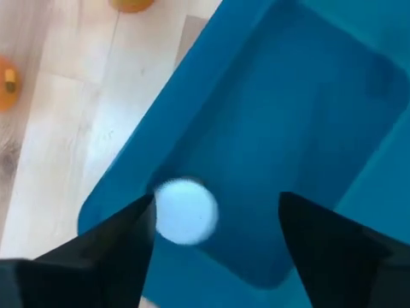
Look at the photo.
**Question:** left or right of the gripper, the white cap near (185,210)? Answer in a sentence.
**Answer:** The lateral correction needed for the white cap near (185,210) is to the left.

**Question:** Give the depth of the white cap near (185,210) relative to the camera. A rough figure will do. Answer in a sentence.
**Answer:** Measured from the camera, the white cap near (185,210) is 115 mm away.

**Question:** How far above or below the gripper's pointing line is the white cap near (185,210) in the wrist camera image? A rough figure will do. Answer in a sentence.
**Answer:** In the wrist camera image, the vertical offset of the white cap near (185,210) from the gripper's pointing line is 5 mm down.

